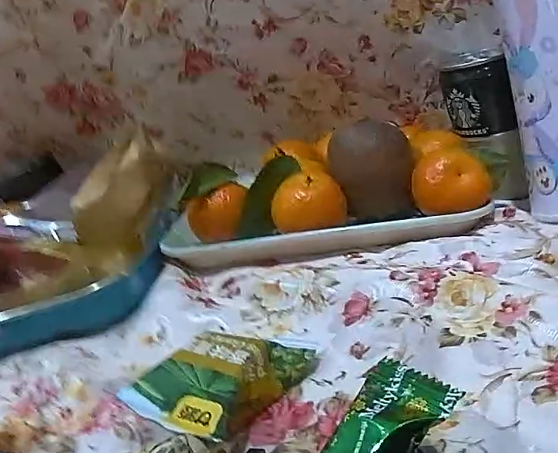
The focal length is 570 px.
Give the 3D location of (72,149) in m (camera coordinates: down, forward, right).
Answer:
(-0.067, 0.458, -0.169)

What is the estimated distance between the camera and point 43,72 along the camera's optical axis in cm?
41.1

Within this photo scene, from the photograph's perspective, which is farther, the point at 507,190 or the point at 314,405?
the point at 507,190

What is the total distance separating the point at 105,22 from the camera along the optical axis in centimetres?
39.1

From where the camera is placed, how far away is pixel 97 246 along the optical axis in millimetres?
322

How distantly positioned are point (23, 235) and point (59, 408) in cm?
14.0

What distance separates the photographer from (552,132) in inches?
11.04

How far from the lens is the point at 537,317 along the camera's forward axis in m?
0.212

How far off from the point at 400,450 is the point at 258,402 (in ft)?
0.254

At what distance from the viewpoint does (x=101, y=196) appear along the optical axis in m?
0.323

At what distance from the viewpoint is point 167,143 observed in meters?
0.454

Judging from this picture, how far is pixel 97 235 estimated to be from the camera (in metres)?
0.326

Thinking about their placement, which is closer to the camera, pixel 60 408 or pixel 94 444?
pixel 94 444

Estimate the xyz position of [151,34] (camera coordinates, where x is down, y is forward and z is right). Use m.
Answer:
(-0.139, 0.397, -0.093)

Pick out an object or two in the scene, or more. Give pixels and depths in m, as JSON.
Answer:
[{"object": "dark can", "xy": [477, 102], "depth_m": 0.345}]

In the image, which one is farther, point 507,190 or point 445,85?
point 445,85

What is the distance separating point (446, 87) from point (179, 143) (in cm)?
20.7

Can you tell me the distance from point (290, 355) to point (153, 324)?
0.088 meters
